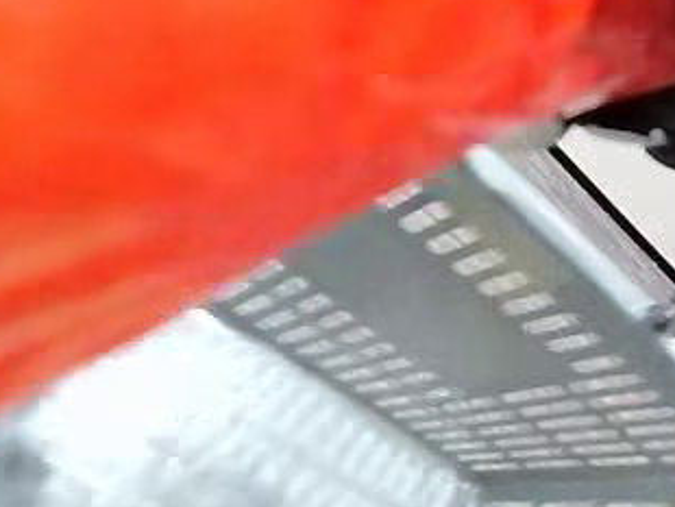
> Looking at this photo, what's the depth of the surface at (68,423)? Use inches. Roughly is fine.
12 inches
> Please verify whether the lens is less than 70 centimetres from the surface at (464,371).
yes
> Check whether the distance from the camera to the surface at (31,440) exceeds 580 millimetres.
no
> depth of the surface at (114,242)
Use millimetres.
52 millimetres
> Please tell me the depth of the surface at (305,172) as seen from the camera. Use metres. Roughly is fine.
0.06 metres
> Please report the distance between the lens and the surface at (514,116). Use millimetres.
70 millimetres
